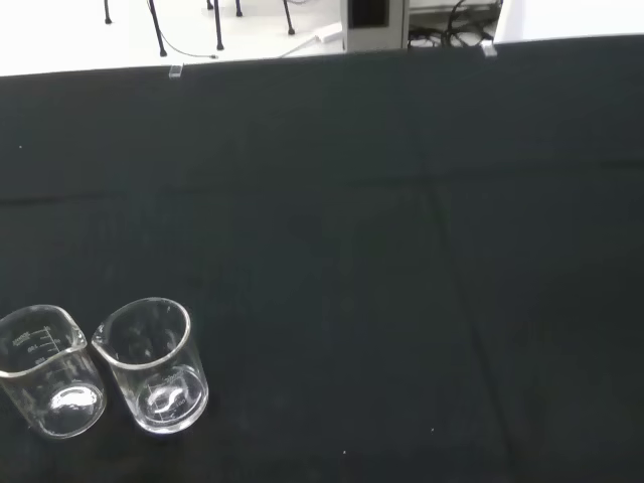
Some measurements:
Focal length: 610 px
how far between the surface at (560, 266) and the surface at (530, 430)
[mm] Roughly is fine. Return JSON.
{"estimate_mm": 197}
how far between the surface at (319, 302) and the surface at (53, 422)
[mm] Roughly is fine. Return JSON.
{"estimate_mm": 252}
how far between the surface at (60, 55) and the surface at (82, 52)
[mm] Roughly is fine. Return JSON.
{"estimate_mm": 86}
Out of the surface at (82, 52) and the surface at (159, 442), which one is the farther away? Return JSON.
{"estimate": "surface at (82, 52)"}
